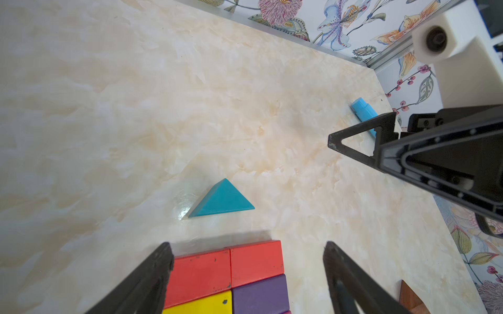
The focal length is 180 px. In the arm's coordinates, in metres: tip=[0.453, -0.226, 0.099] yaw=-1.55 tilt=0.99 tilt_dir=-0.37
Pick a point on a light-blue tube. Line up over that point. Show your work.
Light-blue tube: at (362, 110)
Where the gripper would land: (201, 246)
Gap right in the picture ≈ 0.331 m
Gap up in the picture ≈ 0.249 m
Picture right, in the arm's axes = (cos(yaw), sin(yaw)) = (cos(-1.55), sin(-1.55)) = (0.021, -1.000)
Picture up, in the arm's axes = (-sin(yaw), cos(yaw)) = (1.000, 0.021)
Move = gap right × picture right + gap up × picture up = 0.331 × (0.021, -1.000) + 0.249 × (1.000, 0.021) = (0.256, -0.326) m
New position = tip + move = (0.453, -0.226) + (0.256, -0.326) = (0.709, -0.552) m
Distance to move = √(0.256² + (-0.326)²) = 0.415 m
Lined up to begin with (within 0.02 m)? 0.415 ≥ 0.02, so no
